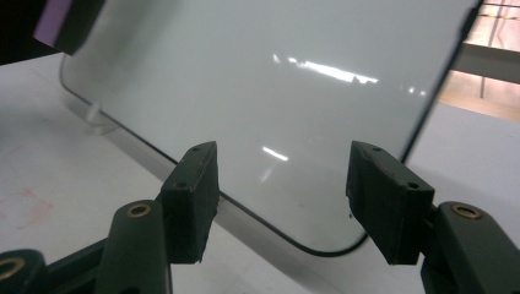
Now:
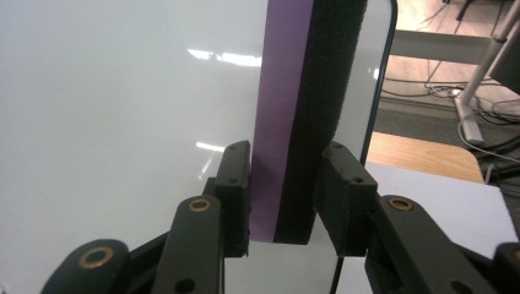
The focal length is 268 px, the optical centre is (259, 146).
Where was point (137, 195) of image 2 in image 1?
[237, 11]
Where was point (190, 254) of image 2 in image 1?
on the gripper
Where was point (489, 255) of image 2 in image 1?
out of view
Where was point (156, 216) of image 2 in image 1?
[249, 28]
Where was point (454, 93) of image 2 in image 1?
out of view
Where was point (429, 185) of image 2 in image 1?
out of view
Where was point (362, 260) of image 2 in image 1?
[451, 182]
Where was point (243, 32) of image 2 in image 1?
out of view
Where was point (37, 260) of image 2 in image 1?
[134, 79]
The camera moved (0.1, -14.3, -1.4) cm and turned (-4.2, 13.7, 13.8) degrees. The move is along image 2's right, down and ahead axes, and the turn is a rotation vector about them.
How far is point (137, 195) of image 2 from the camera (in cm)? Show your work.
In image 1: (237, 11)
Lens distortion: small
With the camera's turn undone = (237, 11) rotated by (4.2, -13.7, -13.8) degrees = (129, -6)
Shift in y = -6 - 195 = -201 px
Pixels from centre = -6 - 146 = -152 px
Depth = (focal length × move down - pixels from centre × move ahead) / shift = (268 × (-14.3) - (-152) × (-1.4)) / (-201) = (-3832.4 - 212.8) / (-201) = -4045.2 / (-201) = 20.1 cm
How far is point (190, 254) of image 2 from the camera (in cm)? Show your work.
In image 1: it moves with the camera, so can't triangulate
Estimated depth ≈ 5.4 cm
